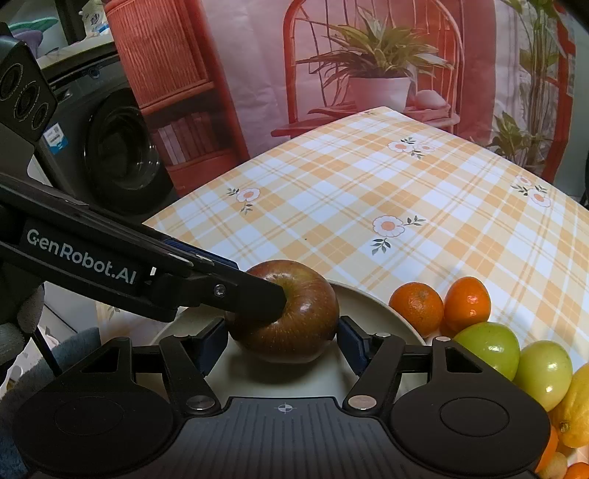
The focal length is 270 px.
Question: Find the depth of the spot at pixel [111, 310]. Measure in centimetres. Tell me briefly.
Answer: Along the camera's viewing axis, the spot at pixel [111, 310] is 24.2 centimetres out.

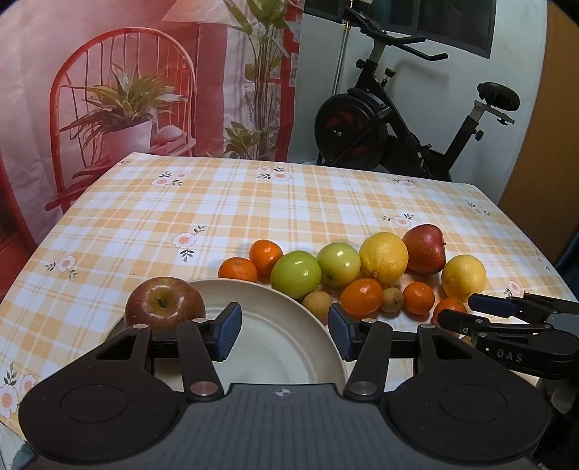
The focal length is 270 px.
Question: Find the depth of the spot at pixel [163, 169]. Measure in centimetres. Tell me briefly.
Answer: Along the camera's viewing axis, the spot at pixel [163, 169] is 47.7 centimetres out.

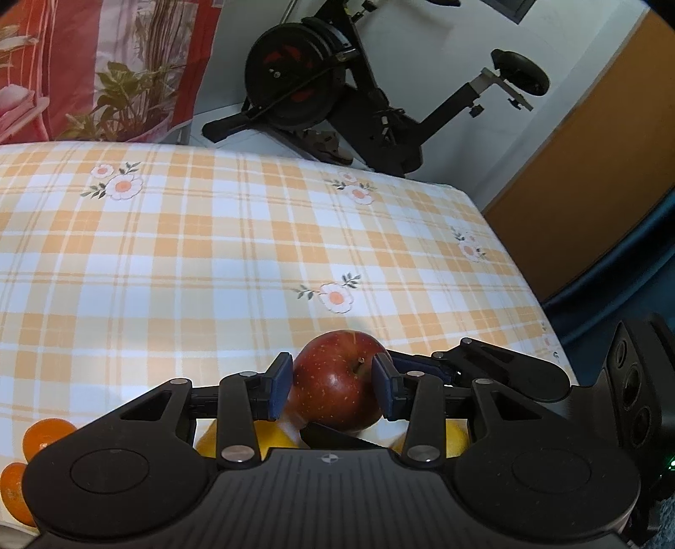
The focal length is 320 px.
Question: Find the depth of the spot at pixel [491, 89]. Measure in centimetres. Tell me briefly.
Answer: Along the camera's viewing axis, the spot at pixel [491, 89] is 94.6 centimetres out.

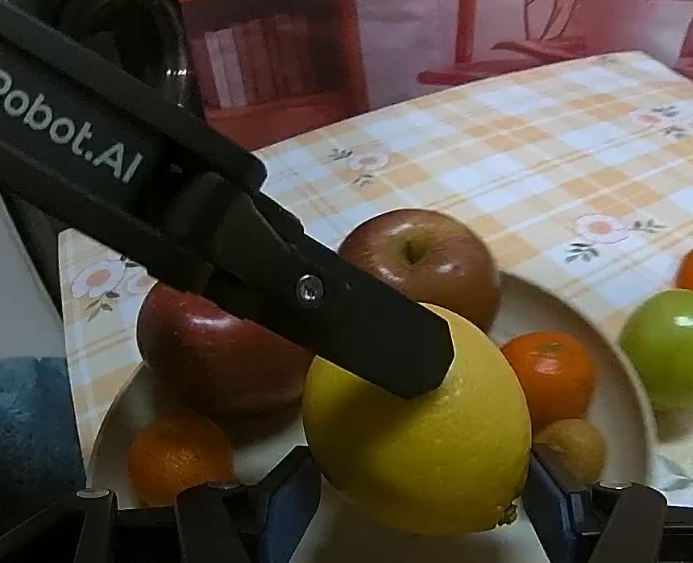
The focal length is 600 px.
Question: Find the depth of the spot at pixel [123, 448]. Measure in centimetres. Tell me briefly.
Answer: Along the camera's viewing axis, the spot at pixel [123, 448] is 20.8 centimetres out.

